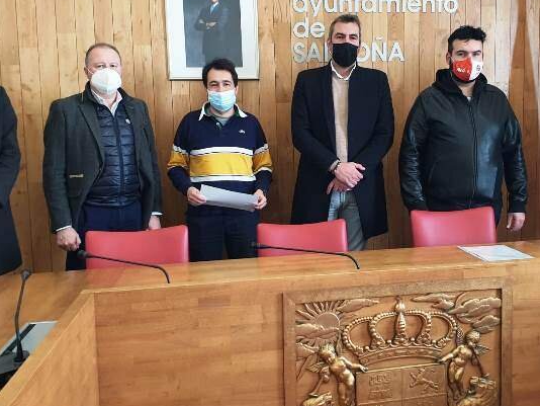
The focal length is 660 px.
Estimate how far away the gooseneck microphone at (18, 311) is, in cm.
132.6
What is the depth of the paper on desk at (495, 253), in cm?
220.5
